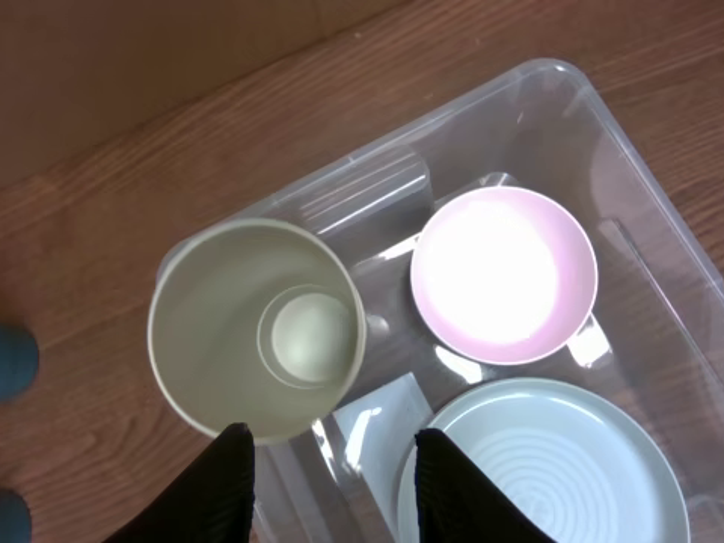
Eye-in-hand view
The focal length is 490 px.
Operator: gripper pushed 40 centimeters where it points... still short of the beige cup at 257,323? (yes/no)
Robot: no
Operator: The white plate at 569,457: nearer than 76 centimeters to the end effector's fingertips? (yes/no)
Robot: yes
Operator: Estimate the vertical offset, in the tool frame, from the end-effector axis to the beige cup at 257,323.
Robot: down 10.3 centimeters
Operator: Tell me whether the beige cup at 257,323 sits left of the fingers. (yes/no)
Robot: yes
